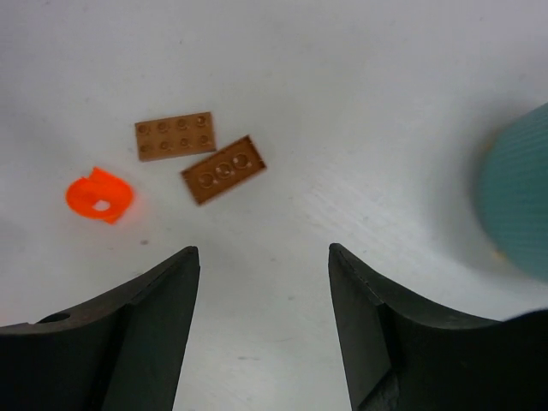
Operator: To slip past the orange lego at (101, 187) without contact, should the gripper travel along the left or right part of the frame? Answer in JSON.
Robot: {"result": "right"}
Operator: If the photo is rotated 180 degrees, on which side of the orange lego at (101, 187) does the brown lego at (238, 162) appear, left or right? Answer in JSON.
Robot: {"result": "left"}
